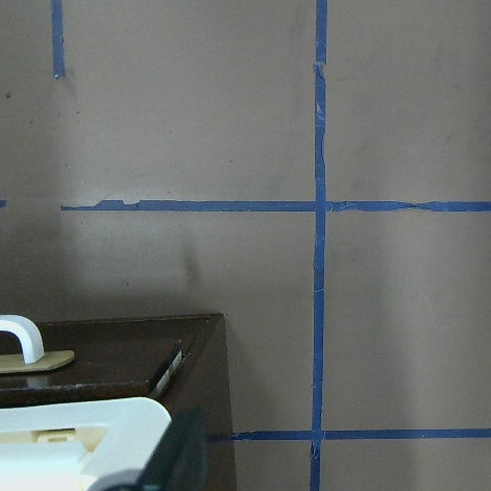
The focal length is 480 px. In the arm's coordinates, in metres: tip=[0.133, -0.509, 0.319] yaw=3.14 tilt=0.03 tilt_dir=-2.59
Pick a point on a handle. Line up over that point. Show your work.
Handle: pixel (16, 324)
Spot straight below the gripper: (317, 274)
Gap right in the picture ≈ -0.228 m
Gap up in the picture ≈ -0.014 m
Picture right, in the arm's axes = (cos(yaw), sin(yaw)) = (cos(3.14), sin(3.14)) = (-1.000, 0.002)
Picture up, in the arm's axes = (-sin(yaw), cos(yaw)) = (-0.002, -1.000)
Move = gap right * picture right + gap up * picture up = -0.228 * (-1.000, 0.002) + (-0.014) * (-0.002, -1.000) = (0.228, 0.014) m
Target = tip + move = (0.133, -0.509) + (0.228, 0.014) = (0.361, -0.495) m
Distance to move = sqrt(0.228^2 + 0.014^2) = 0.228 m
Lined up to begin with (within 0.02 m)? 0.228 >= 0.02, so no
